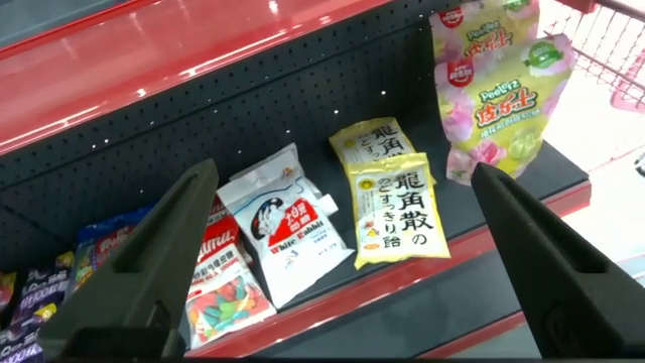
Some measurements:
1. Looking at this photo, is the spot at column 98, row 29 or the spot at column 411, row 253 farther from where the picture was taken?
spot at column 411, row 253
2. Looking at this photo, is the spot at column 301, row 55 or the spot at column 511, row 225 farther from where the picture was taken?
spot at column 301, row 55
3. Looking at this photo, is the spot at column 278, row 187 or the spot at column 164, row 25 farther from where the picture was taken?
spot at column 278, row 187
4. Can you tell how far the spot at column 329, row 33 is from the camera in cm? Digits only.
51.1
